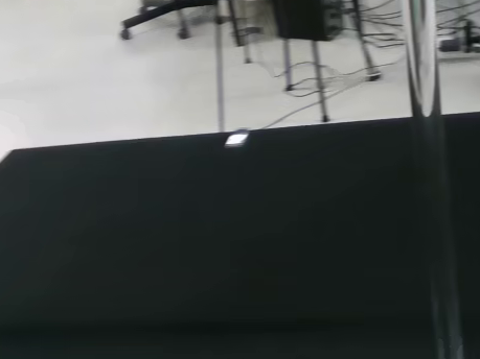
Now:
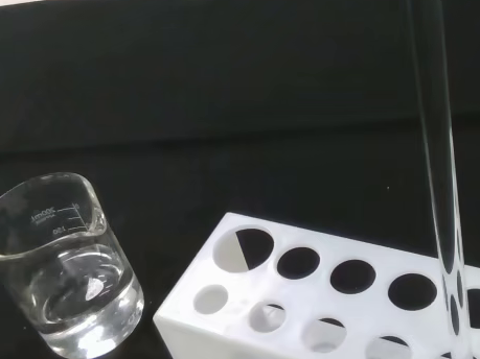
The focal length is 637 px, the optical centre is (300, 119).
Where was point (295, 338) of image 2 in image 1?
out of view
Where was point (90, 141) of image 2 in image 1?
[130, 314]
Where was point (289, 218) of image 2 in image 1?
out of view
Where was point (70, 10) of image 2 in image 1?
[116, 156]
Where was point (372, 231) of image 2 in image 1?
out of view
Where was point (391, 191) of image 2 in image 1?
out of view
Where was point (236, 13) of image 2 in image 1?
[277, 170]
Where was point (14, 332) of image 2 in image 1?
out of view
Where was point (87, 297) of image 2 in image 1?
out of view
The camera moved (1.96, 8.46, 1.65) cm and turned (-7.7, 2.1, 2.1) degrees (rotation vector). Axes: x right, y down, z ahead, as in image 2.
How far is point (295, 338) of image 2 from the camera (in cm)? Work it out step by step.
Same point in image 1: out of view, so can't triangulate
Estimated depth ≈ 28.0 cm
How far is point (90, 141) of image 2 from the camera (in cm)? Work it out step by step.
Same point in image 1: (130, 314)
Lens distortion: small
Without the rotation = (130, 314) rotated by (7.7, -2.1, -2.1) degrees = (116, 231)
Shift in y = 231 − 141 = 90 px
Pixels from centre = 231 − 119 = 112 px
Depth = (focal length × move down − pixels from centre × move ahead) ÷ shift = (637 × 8.46 − 112 × 1.65) ÷ 90 = (5389.02 − 184.8) ÷ 90 = 5204.22 ÷ 90 = 57.8 cm
